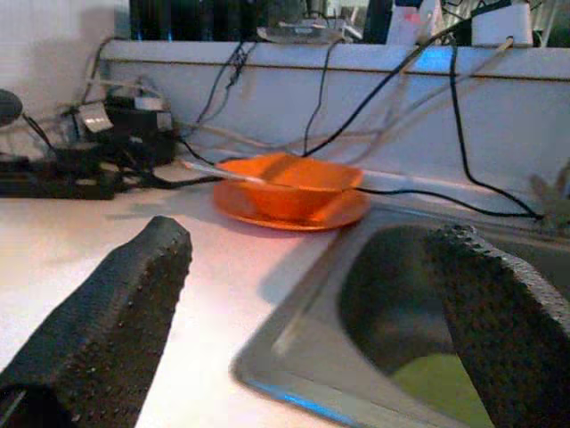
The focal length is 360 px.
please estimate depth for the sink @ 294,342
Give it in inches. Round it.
Around 10 inches.
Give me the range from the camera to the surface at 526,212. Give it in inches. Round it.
Around 20 inches.
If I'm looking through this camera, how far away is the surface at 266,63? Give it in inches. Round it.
Around 24 inches.
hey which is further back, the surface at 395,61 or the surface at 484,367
The surface at 395,61.
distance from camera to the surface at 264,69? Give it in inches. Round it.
Around 25 inches.
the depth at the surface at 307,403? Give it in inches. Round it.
Around 8 inches.
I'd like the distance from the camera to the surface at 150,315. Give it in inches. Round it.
Around 3 inches.
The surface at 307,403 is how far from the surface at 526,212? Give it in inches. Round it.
Around 19 inches.
